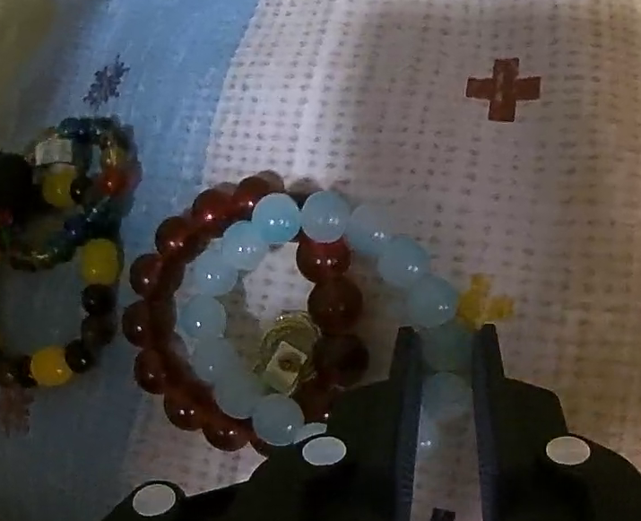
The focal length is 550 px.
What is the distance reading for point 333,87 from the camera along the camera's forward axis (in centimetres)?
15.1

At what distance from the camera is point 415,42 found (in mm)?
146

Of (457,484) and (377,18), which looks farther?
(377,18)

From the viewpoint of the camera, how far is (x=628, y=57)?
0.12m

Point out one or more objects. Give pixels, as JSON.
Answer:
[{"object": "pale blue bracelet", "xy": [330, 213]}]

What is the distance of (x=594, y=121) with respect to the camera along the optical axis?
0.12 m

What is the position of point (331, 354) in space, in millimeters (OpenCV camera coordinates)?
(2, 22, 130)

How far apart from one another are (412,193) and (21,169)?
5.38 inches

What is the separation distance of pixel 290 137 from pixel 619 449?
0.12m

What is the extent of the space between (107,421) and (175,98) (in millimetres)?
101

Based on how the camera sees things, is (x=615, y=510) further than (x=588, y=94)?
No

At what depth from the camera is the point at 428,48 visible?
144 mm

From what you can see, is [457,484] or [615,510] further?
[457,484]

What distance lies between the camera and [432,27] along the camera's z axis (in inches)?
5.74

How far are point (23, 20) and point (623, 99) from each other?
254 mm

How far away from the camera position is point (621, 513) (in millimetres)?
60

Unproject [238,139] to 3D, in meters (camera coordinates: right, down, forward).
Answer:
(-0.025, -0.034, 0.157)

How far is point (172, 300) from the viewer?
15.0 cm
